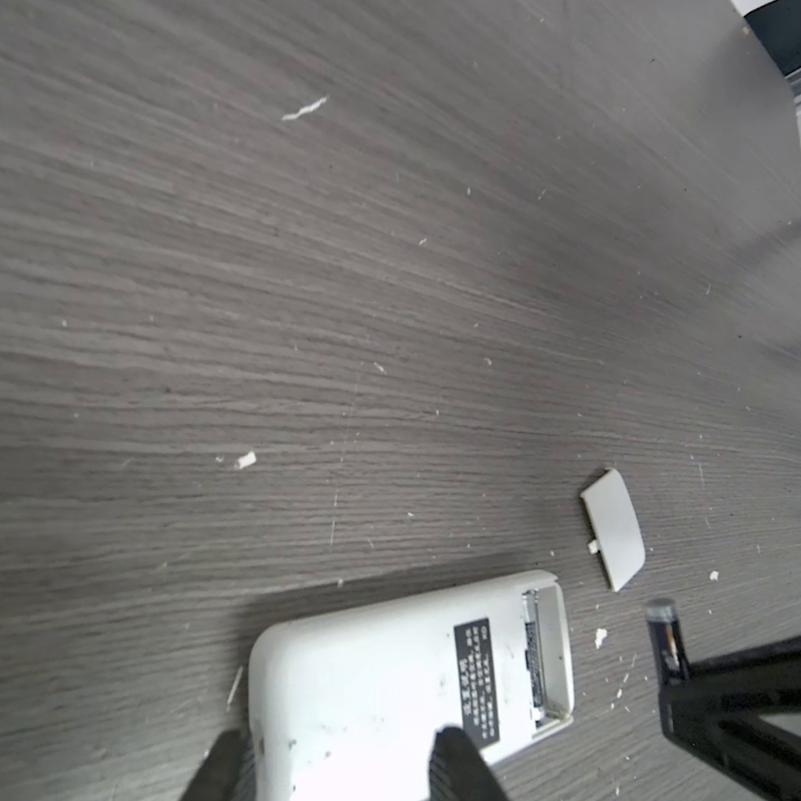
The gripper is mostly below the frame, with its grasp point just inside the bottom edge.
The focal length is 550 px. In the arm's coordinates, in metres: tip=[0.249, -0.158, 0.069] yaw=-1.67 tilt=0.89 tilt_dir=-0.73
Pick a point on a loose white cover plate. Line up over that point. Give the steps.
Loose white cover plate: pixel (612, 527)
Spot straight below the gripper: (195, 708)
Offset right in the image ~ 0.206 m
Offset up in the image ~ 0.054 m
Image right, in the arm's axes = (cos(yaw), sin(yaw)) = (cos(-1.67), sin(-1.67)) = (-0.099, -0.995)
Image up, in the arm's axes = (-sin(yaw), cos(yaw)) = (0.995, -0.099)
Move = offset right * image right + offset up * image up = 0.206 * (-0.099, -0.995) + 0.054 * (0.995, -0.099) = (0.033, -0.210) m
New position = tip + move = (0.249, -0.158) + (0.033, -0.210) = (0.282, -0.368) m
Distance to move = sqrt(0.033**2 + (-0.210)**2) = 0.213 m
Lined up before moving (within 0.02 m)? 0.213 >= 0.02, so no
